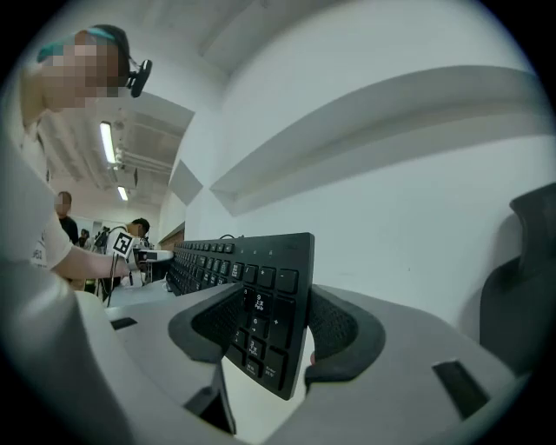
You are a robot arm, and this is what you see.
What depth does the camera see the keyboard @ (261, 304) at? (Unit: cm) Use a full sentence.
From the lens, the keyboard @ (261, 304) is about 9.8 centimeters away.

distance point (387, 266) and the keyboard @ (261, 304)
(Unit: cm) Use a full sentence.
The Euclidean distance from point (387, 266) to the keyboard @ (261, 304) measures 35.7 centimeters.

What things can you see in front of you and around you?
A keyboard, gripper fingers, several people, a black-and-white square marker, white walls and ceiling lights.

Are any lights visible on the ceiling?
Yes, there are.

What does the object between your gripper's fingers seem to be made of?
It seems to be made of black plastic.

